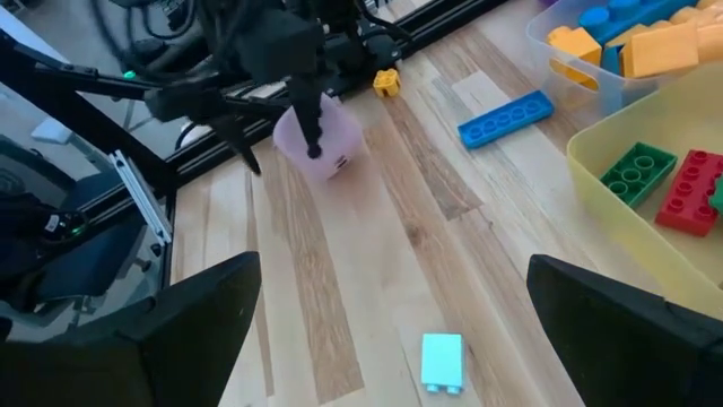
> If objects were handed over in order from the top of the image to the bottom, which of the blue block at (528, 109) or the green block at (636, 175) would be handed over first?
the blue block
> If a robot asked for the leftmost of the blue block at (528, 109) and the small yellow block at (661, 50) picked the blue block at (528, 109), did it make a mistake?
no
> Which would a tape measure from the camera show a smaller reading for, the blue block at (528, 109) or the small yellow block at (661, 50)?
the small yellow block
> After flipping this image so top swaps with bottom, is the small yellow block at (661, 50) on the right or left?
right
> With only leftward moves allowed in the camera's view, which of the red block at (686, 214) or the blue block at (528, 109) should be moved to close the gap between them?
the red block
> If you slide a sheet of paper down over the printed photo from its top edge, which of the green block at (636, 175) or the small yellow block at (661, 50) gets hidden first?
the small yellow block
